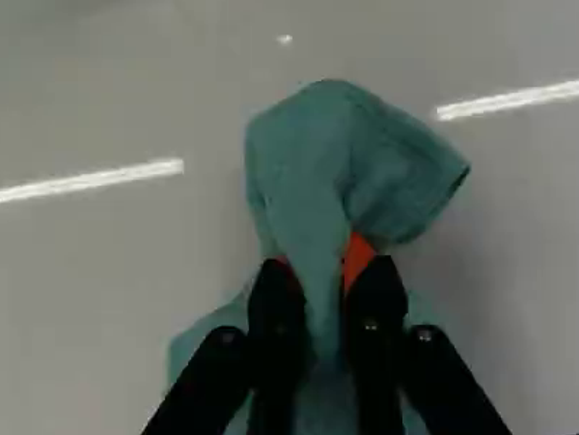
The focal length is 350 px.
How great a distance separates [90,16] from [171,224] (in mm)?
241

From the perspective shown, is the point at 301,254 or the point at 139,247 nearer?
the point at 301,254

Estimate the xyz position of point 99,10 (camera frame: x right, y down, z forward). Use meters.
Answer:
(-0.194, -0.211, 0.352)

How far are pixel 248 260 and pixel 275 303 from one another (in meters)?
0.158

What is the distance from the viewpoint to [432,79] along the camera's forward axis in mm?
269

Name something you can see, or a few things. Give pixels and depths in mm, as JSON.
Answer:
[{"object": "green towel", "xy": [346, 152], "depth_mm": 144}]

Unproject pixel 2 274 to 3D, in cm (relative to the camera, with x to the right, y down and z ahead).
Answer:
(-24.2, 4.7, 31.9)

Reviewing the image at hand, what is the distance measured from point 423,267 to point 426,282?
1.0 centimetres

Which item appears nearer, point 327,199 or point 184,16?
point 327,199

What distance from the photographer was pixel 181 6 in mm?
333

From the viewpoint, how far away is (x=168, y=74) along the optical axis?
0.322 m

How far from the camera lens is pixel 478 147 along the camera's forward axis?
9.94 inches

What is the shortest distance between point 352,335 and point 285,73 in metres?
0.248

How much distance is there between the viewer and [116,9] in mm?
348

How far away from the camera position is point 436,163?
153 mm

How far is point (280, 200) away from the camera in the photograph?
138 millimetres

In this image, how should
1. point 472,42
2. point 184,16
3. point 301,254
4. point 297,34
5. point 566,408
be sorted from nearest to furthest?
point 301,254
point 566,408
point 472,42
point 297,34
point 184,16

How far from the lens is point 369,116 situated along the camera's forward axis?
0.150m
